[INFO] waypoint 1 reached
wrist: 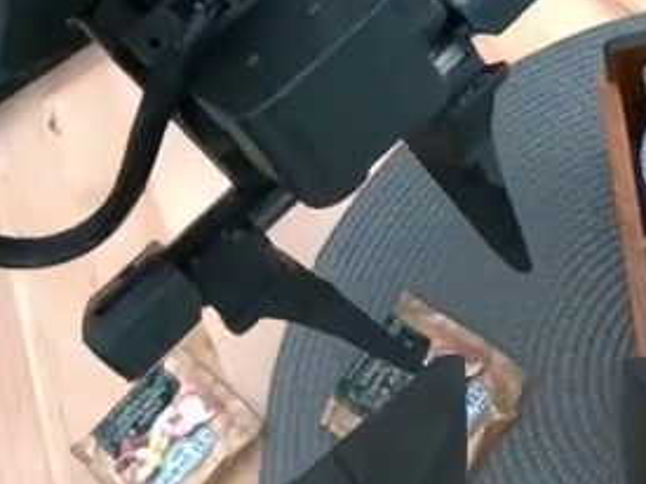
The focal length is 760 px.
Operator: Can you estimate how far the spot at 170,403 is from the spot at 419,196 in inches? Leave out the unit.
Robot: 5.8
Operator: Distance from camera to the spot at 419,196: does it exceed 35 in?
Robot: no
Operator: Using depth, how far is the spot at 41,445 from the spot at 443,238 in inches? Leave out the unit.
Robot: 8.5
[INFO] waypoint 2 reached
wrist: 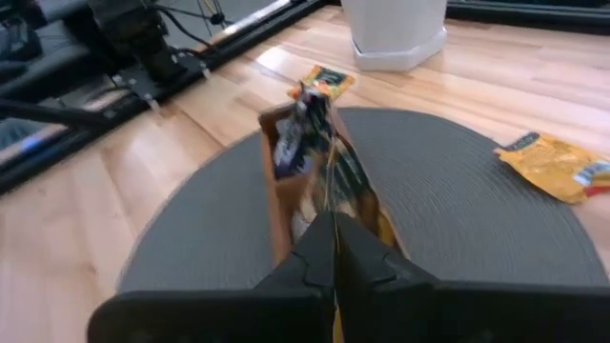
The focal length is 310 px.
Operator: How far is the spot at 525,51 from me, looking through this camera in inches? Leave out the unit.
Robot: 14.3
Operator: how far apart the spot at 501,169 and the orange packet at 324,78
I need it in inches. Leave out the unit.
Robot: 10.2
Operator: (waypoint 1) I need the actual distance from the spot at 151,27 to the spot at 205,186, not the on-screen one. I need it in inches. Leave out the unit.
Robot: 8.6
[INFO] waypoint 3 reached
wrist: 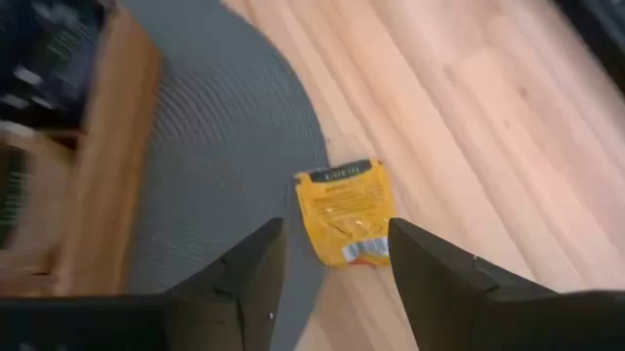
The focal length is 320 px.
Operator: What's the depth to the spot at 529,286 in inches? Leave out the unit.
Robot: 2.5
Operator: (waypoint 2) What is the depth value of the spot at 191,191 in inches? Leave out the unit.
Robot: 13.7
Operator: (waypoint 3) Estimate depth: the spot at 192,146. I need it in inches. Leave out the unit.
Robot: 8.8
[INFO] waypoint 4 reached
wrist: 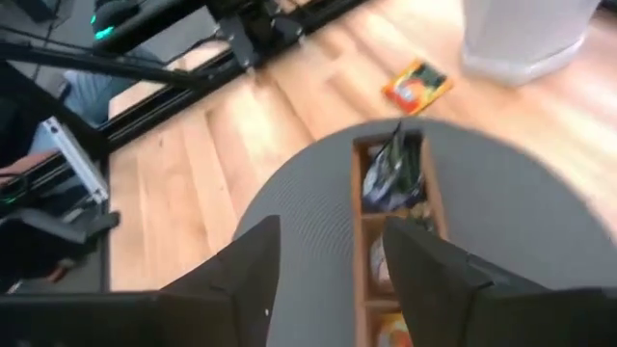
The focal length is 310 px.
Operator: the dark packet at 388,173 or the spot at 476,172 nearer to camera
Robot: dark packet at 388,173
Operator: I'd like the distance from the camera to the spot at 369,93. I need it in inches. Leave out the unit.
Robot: 17.5
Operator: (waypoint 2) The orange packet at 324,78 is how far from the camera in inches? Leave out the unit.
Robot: 17.1
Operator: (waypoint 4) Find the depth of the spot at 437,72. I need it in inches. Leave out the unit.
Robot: 16.5
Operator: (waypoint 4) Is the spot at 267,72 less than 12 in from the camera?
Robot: no
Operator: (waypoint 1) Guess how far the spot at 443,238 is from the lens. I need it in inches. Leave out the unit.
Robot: 13.6
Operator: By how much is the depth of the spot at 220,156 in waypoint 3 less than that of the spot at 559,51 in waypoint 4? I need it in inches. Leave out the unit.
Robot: 4.9
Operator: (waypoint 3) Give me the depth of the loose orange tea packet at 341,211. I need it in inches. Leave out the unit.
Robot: 8.0
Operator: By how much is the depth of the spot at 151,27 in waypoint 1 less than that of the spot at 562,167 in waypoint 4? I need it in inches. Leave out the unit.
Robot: 3.5
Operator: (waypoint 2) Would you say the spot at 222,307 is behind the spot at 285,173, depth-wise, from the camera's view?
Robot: no
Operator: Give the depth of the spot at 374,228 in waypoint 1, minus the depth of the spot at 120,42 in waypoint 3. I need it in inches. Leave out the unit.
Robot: 7.0
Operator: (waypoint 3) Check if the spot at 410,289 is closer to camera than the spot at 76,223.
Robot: yes
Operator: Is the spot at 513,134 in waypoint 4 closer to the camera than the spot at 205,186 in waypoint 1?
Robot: yes
